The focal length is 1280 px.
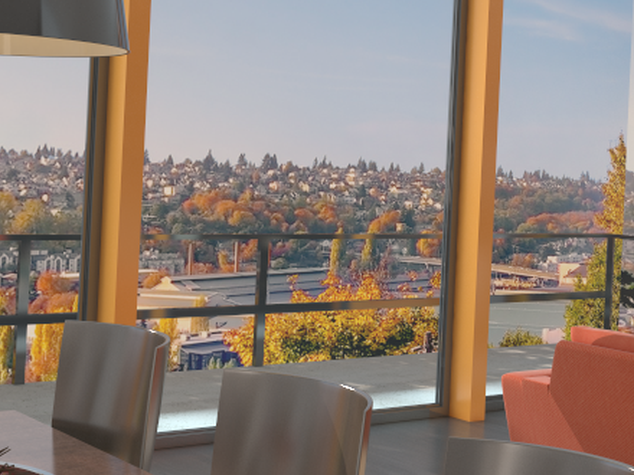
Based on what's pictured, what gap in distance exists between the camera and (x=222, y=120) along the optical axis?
6191mm

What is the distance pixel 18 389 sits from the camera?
5.67m

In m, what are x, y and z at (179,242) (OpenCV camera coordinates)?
(-0.66, 0.02, 6.10)

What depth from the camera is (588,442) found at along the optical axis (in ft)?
15.1

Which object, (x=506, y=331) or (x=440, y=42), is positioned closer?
(x=440, y=42)

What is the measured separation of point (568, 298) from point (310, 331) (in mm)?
1941

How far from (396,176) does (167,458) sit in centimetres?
199

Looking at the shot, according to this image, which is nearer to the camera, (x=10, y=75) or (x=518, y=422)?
(x=518, y=422)

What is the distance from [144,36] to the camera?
5.67 meters

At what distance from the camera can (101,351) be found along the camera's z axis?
3335mm

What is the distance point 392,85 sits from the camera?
682cm

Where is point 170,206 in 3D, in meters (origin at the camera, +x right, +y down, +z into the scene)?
(-0.69, -0.15, 6.06)

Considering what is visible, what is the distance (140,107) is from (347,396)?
3.33m

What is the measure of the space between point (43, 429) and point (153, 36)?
3.05 meters

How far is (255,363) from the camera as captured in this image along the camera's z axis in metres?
6.43

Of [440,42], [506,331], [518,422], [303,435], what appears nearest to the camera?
[303,435]

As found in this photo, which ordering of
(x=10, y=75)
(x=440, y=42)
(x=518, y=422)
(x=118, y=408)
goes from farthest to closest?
(x=440, y=42), (x=10, y=75), (x=518, y=422), (x=118, y=408)

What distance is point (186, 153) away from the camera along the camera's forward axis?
6.08 m

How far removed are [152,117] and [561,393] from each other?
2.38 meters

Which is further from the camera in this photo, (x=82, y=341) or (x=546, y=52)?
(x=546, y=52)

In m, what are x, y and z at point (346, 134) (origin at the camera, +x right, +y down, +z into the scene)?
(0.15, -0.54, 6.66)

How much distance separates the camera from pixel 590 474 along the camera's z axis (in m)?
2.11

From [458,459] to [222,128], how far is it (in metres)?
4.16
